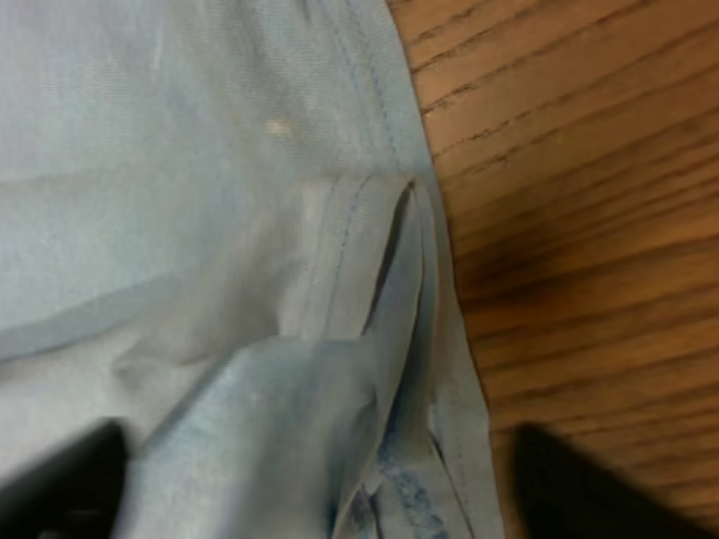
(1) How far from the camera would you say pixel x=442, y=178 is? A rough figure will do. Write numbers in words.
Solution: Thirteen centimetres
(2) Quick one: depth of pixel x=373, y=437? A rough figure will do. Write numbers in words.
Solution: Fourteen centimetres
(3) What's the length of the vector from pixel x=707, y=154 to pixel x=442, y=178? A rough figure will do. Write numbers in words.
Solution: Six centimetres
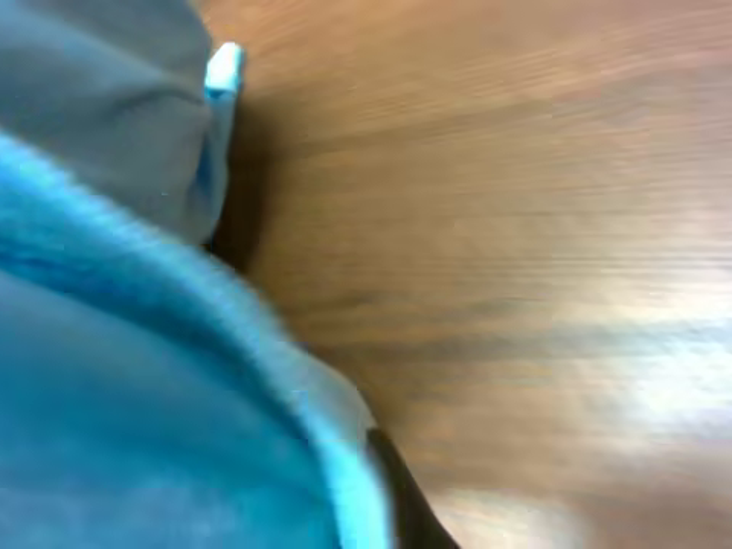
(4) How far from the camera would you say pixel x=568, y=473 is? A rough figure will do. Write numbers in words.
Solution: Eighteen centimetres
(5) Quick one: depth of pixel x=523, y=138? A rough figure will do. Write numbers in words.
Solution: Twenty-three centimetres
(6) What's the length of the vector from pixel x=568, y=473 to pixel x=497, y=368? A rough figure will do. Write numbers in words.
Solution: Five centimetres
